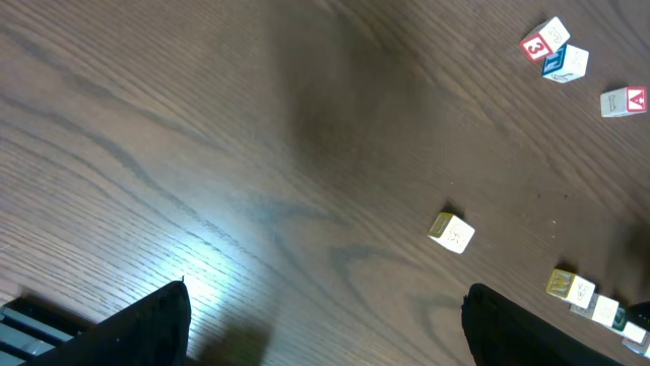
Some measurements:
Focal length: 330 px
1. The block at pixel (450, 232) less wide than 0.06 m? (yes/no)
yes
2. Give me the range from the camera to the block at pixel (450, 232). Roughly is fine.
Maybe 0.34 m.
